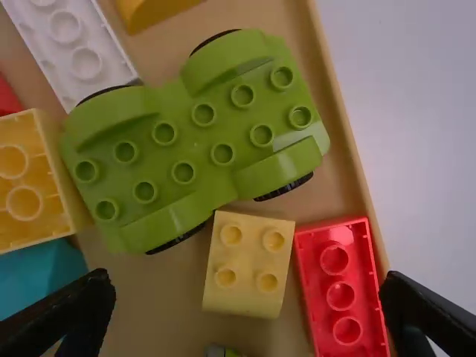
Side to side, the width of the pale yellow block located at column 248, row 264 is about 3.2 cm.
